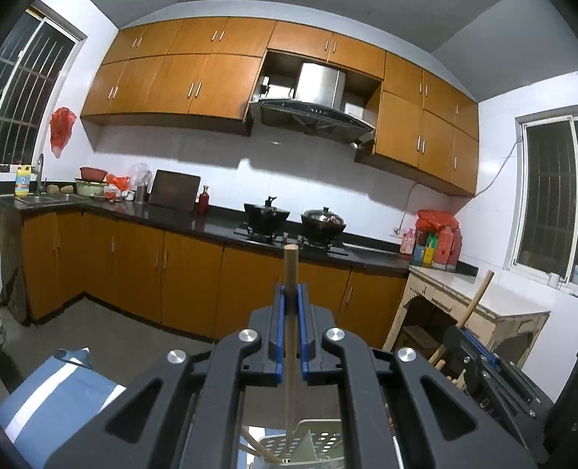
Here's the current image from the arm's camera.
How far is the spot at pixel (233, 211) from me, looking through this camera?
180.5cm
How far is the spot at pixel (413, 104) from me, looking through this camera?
142.5cm
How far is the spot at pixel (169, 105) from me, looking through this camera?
131.5cm
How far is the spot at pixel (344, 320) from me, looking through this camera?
140.9cm
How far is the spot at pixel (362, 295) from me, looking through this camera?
138.5cm
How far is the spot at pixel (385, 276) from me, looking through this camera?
137.4cm
